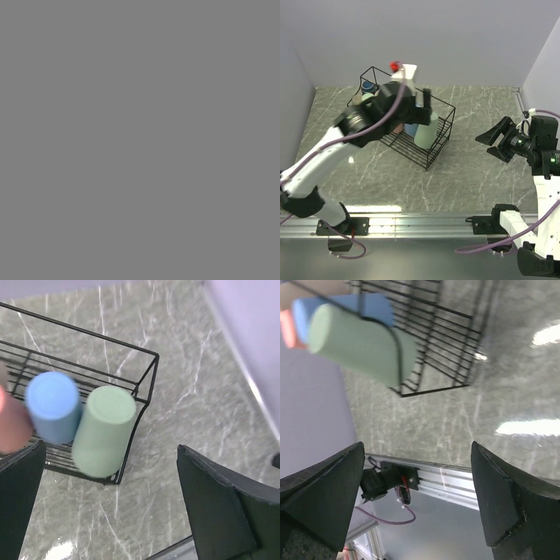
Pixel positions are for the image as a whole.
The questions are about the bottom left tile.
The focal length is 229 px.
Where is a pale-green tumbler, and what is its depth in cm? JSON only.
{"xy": [105, 426], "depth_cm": 26.6}
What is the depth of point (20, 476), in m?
0.114
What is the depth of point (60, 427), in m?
0.291
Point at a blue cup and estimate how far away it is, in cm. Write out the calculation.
Position in the image: (53, 403)
Opposite edges: (29, 415), (81, 401)
Apparent size = √((81 − 29)² + (415 − 401)²) = 54 px
True size ≈ 6.1 cm
Distance from the camera = focal length × true size ÷ apparent size = 229 × 6.1 ÷ 54 = 25.9 cm
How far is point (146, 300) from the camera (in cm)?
67.5
